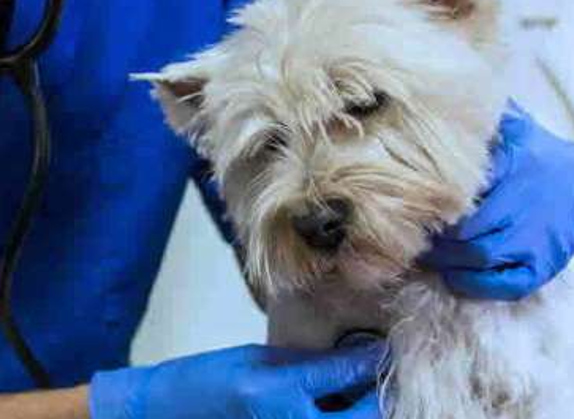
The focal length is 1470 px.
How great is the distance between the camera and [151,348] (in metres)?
1.93

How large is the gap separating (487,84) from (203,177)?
17.7 inches

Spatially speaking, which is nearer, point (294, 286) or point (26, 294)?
point (294, 286)

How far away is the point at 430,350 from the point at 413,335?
0.02 meters

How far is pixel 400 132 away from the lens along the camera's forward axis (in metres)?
1.13

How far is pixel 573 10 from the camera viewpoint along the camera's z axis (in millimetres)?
1871

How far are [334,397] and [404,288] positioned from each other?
0.34ft

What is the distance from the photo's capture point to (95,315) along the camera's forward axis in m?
1.40

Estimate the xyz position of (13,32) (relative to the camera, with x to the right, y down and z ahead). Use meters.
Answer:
(-0.25, -0.16, 1.31)

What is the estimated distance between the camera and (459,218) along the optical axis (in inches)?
44.2

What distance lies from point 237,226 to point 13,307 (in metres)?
0.29

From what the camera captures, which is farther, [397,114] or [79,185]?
[79,185]

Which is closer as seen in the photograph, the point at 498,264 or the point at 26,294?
the point at 498,264

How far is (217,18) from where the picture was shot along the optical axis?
150cm

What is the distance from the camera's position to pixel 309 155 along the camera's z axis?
44.0 inches

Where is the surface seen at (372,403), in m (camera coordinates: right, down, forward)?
(0.07, 0.15, 1.13)

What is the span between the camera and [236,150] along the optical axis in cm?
116

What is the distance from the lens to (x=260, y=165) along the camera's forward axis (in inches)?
46.1

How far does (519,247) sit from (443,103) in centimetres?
12

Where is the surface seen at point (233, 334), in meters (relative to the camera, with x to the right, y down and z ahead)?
(-0.07, 0.17, 1.99)

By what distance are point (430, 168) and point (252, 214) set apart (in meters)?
0.14
